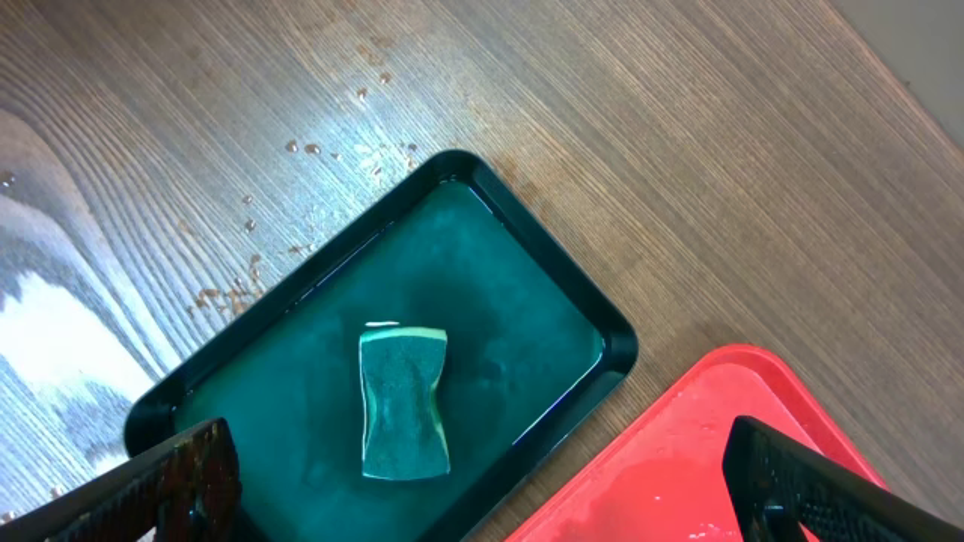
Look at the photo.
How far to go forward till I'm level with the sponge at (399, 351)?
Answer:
Still 17.7 cm.
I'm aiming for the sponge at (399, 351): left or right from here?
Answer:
Left, I think.
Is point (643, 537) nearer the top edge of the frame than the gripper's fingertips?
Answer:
No.
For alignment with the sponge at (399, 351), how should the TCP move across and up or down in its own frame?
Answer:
It's 5.1 cm to the left and 10.3 cm down.
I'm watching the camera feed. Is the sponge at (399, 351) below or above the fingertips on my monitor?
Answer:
In the shot, the sponge at (399, 351) is above the fingertips.
